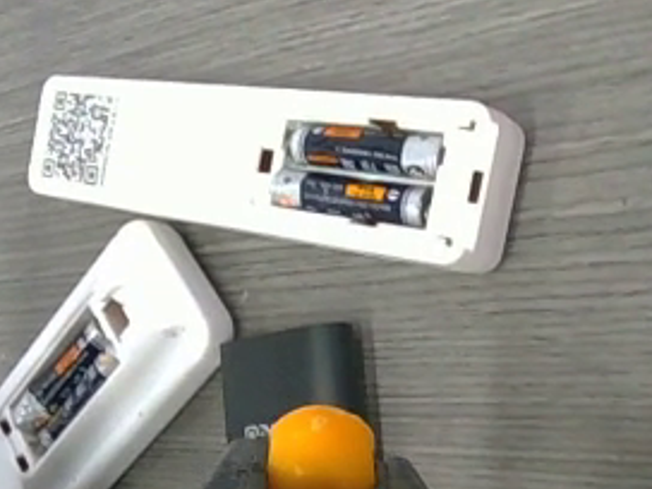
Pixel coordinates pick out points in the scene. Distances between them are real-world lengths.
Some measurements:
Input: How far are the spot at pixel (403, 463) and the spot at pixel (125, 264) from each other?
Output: 145 mm.
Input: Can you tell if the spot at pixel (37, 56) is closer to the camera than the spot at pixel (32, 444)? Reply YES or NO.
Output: NO.
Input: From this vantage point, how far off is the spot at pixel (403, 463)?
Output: 130 mm.
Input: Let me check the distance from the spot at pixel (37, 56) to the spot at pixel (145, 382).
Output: 132 mm.
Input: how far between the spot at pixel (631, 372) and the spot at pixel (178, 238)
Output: 128 mm.
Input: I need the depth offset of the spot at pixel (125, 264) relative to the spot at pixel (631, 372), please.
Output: 63 mm.
